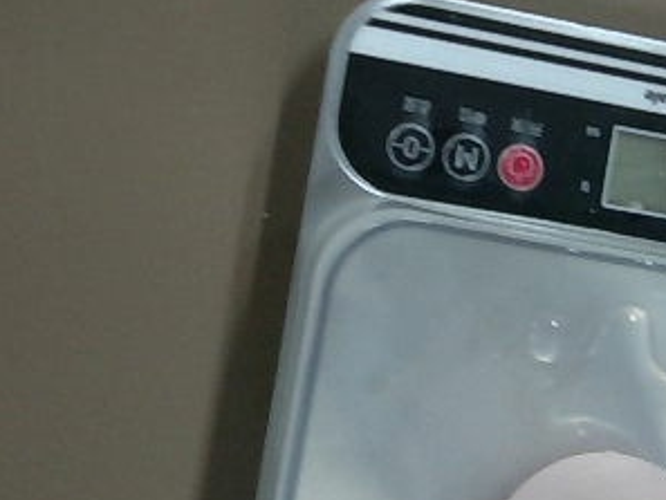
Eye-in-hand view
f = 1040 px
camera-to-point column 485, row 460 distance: 256 millimeters
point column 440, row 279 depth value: 249 millimeters
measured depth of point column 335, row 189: 257 millimeters
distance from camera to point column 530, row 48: 259 millimeters
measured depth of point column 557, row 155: 264 millimeters
